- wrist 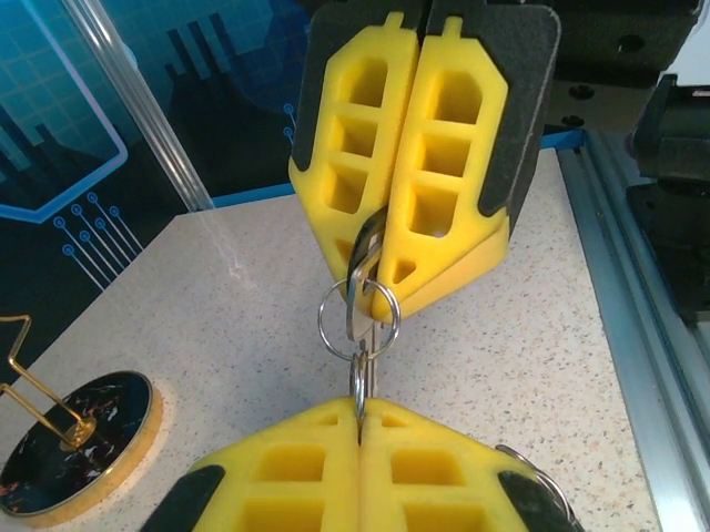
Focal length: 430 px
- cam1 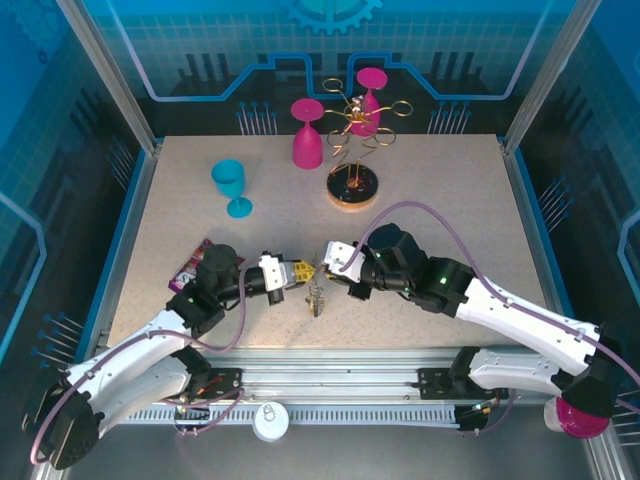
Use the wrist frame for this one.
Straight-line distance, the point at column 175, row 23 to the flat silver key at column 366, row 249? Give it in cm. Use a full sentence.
Measured point to point, the point at column 175, row 23 and the flat silver key at column 366, row 249 are 77.2 cm apart.
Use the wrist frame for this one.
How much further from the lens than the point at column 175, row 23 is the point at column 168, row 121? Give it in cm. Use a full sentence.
The camera's distance to the point at column 168, row 121 is greater than its distance to the point at column 175, row 23 by 12.0 cm.
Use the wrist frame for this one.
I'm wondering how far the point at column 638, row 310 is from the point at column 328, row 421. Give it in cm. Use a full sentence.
The distance of the point at column 328, row 421 from the point at column 638, row 310 is about 37.1 cm.
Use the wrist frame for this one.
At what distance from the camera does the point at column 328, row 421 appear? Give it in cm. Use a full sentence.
Looking through the camera, the point at column 328, row 421 is about 8.1 cm away.
